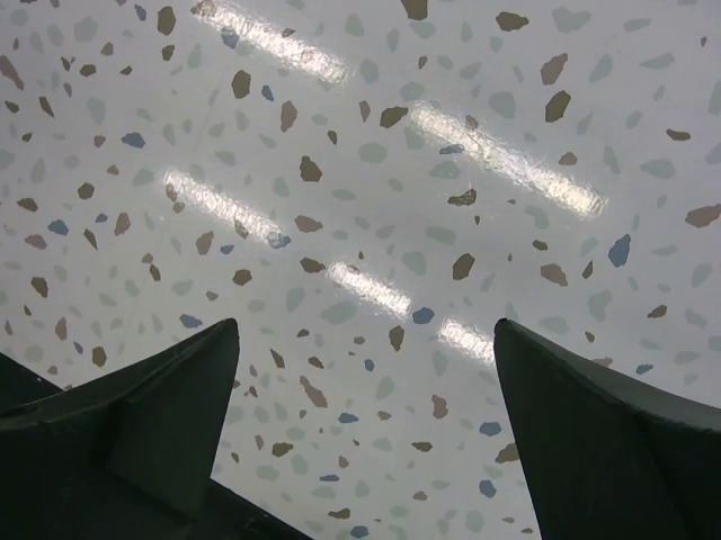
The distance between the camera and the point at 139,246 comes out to 35 cm.
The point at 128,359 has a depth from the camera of 37 cm.
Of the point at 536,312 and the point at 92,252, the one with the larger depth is the point at 92,252.
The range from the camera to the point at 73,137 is 34 cm.
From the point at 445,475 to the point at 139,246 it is 30 cm.
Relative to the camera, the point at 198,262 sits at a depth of 35 cm.
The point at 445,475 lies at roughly 34 cm from the camera.
